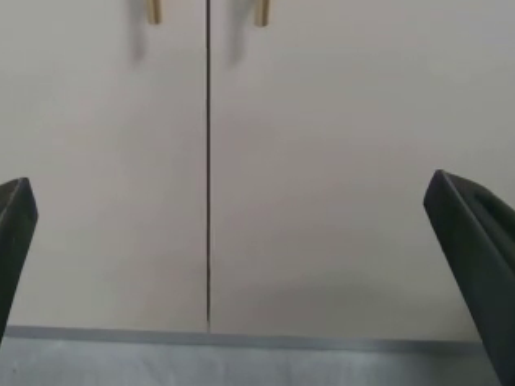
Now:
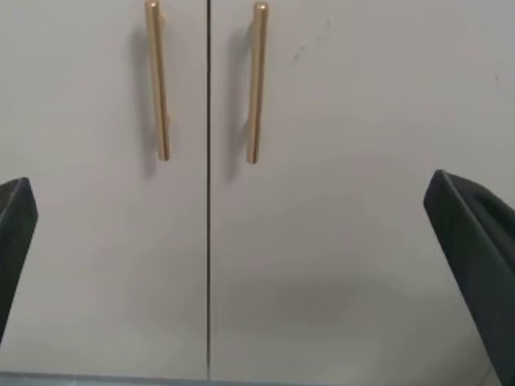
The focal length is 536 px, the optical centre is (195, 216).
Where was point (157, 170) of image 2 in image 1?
[148, 44]
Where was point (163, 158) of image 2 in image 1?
[154, 22]
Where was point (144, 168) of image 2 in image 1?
[134, 51]
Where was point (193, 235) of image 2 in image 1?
[190, 140]
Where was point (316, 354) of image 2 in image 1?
[330, 296]
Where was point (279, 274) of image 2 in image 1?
[290, 191]
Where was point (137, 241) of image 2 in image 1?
[125, 149]
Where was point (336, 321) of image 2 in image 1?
[354, 254]
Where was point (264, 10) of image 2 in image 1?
out of view
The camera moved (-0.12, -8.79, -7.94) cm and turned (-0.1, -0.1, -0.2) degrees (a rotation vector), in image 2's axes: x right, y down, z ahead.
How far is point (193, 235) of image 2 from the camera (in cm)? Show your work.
Match in image 1: (190, 140)
Lens distortion: small
Without the rotation = (190, 140) rotated by (0.1, 0.1, 0.2) degrees = (191, 139)
Parallax in y = 139 − 235 = -96 px
Pixels from centre = 139 − 216 = -77 px
Depth = (focal length × move down − pixels from centre × move ahead) / parallax = (536 × (-8.79) − (-77) × (-7.94)) / (-96) = (-4711.44 − 611.38) / (-96) = -5322.82 / (-96) = 55.4 cm
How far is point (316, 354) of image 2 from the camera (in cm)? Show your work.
Match in image 1: (330, 296)
Lens distortion: small
Without the rotation = (330, 296) rotated by (0.1, 0.1, 0.2) degrees = (331, 296)
Parallax in y = 296 − 354 = -58 px
Pixels from centre = 296 − 216 = 80 px
Depth = (focal length × move down − pixels from centre × move ahead) / parallax = (536 × (-8.79) − 80 × (-7.94)) / (-58) = (-4711.44 − (-635.2)) / (-58) = -4076.24 / (-58) = 70.3 cm
